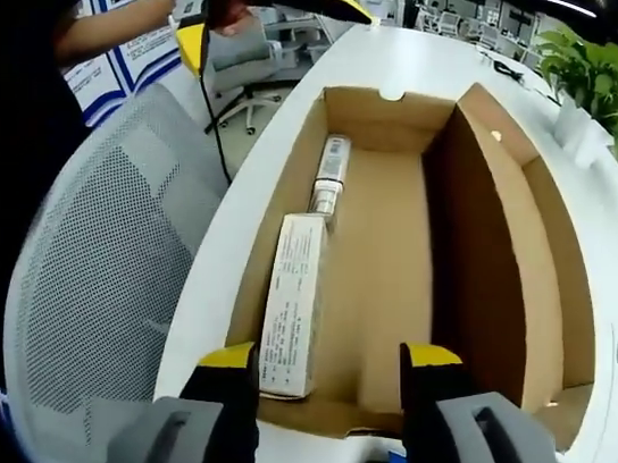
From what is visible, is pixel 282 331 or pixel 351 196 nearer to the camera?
pixel 282 331

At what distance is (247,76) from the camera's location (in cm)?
150.9

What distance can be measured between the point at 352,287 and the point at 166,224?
0.736ft

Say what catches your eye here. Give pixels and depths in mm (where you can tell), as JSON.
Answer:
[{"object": "grey mesh chair", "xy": [101, 268]}, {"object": "shoe box", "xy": [408, 257], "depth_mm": 207}, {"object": "tube", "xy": [330, 175], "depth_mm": 232}, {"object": "long white carton", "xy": [291, 304], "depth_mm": 135}, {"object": "white tabletop", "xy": [601, 268]}]

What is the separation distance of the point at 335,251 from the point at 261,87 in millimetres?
2434

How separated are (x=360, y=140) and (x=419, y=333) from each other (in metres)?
0.229

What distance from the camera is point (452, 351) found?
0.494 feet

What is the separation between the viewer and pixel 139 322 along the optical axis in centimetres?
20.8

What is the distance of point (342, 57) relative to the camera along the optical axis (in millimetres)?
558

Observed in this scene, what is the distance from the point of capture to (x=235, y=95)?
6.500 feet

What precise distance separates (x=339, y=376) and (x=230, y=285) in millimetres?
129

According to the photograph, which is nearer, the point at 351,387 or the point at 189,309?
the point at 351,387

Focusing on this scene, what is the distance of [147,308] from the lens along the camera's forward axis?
0.222m

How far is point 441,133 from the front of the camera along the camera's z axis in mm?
236

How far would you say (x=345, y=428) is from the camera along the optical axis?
8.2 centimetres

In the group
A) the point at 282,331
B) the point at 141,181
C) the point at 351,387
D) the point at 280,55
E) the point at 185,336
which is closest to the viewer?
the point at 282,331

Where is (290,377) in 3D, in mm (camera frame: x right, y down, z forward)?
(-12, 78, 112)

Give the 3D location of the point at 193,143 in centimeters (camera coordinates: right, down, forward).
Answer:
(-15.0, -11.3, 26.9)
